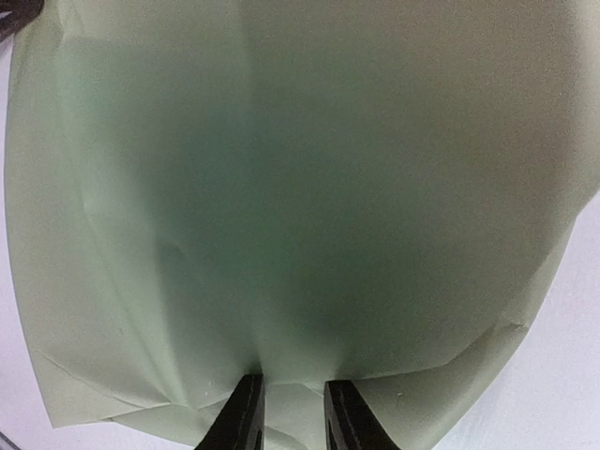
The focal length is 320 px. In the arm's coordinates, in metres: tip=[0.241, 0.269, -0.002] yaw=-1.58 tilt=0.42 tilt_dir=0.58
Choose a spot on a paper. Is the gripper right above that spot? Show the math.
Paper: pixel (309, 194)
Where the gripper would land: (302, 381)
Offset right in the image ≈ 0.003 m
Offset up in the image ≈ 0.060 m
Image right, in the arm's axes = (cos(yaw), sin(yaw)) = (cos(-1.58), sin(-1.58)) = (-0.009, -1.000)
Image up, in the arm's axes = (-sin(yaw), cos(yaw)) = (1.000, -0.009)
Move = offset right × image right + offset up × image up = 0.003 × (-0.009, -1.000) + 0.060 × (1.000, -0.009) = (0.060, -0.004) m
New position = tip + move = (0.241, 0.269) + (0.060, -0.004) = (0.301, 0.265) m
Length of the move = √(0.060² + (-0.004)²) = 0.060 m
Lined up (within 0.02 m)? 0.060 ≥ 0.02, so no
